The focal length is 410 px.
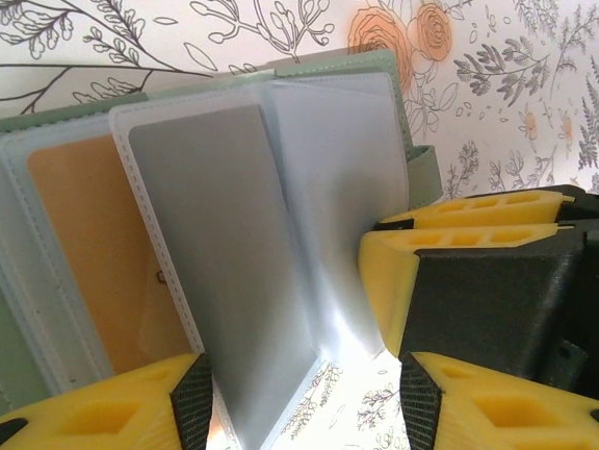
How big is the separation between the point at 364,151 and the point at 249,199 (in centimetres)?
5.5

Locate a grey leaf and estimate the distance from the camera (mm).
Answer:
(223, 275), 111 mm

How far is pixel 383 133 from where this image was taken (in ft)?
0.52

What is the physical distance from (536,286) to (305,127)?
8.1 centimetres

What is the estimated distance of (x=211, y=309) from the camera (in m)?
0.11

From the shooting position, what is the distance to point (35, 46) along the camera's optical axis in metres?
0.10

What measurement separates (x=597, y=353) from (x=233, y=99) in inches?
4.60

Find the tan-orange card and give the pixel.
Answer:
(98, 254)

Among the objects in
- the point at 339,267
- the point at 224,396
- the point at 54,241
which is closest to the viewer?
the point at 54,241

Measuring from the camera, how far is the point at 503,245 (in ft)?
0.34

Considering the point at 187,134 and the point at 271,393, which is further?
the point at 271,393

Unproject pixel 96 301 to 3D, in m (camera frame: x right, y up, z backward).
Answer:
(-0.049, -0.018, -0.097)

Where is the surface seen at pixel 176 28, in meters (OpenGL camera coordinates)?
(-0.035, 0.056, -0.115)

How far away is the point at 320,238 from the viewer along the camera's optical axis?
139mm

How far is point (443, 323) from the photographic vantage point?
11.1 centimetres

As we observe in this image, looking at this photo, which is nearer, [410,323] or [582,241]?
[582,241]

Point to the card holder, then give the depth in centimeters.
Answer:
(327, 67), 14.9 centimeters

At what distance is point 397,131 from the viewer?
6.55 inches

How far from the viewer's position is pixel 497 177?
227 millimetres

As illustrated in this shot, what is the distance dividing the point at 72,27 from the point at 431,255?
0.11m
